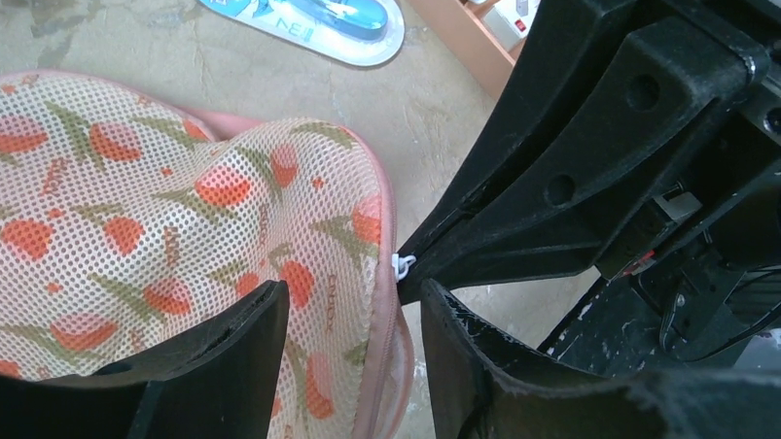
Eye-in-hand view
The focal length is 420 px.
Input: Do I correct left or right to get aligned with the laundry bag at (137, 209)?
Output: Left, judging by the image.
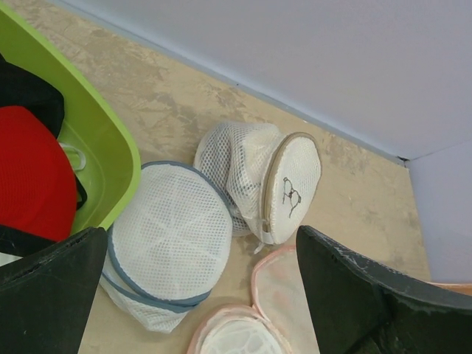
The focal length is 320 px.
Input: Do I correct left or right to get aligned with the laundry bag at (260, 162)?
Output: Right, judging by the image.
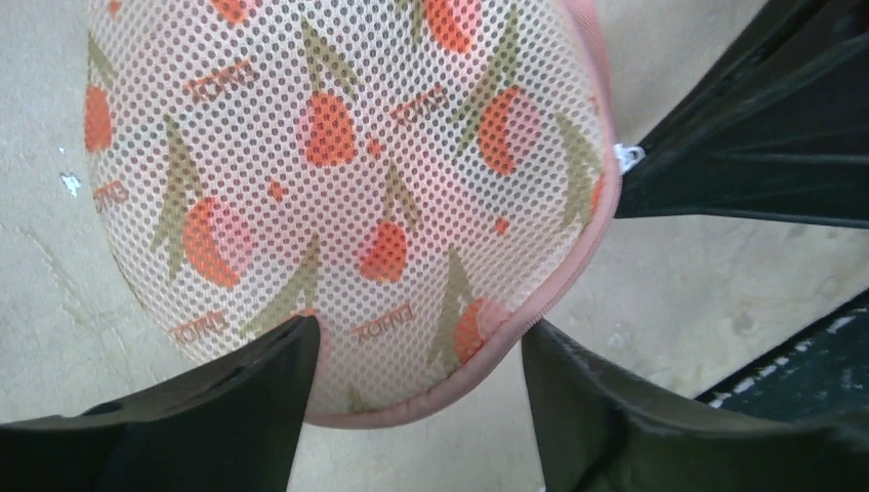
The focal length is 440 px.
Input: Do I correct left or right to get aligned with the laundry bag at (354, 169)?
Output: Left, judging by the image.
